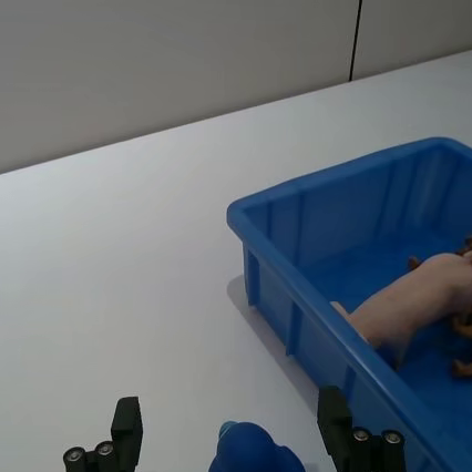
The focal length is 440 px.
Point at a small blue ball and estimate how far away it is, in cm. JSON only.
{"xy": [254, 471], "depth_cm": 17.4}
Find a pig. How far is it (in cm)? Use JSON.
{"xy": [419, 299], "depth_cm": 21.8}
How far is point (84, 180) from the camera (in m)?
0.42
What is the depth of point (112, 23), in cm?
42.4
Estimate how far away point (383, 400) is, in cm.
16.4
